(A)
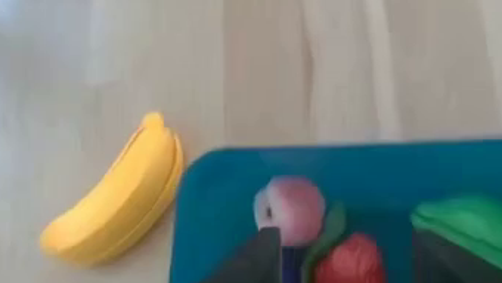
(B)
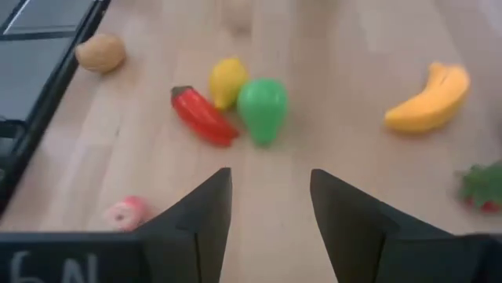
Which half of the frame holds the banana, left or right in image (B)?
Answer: Right.
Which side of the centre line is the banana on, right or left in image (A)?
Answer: Left.
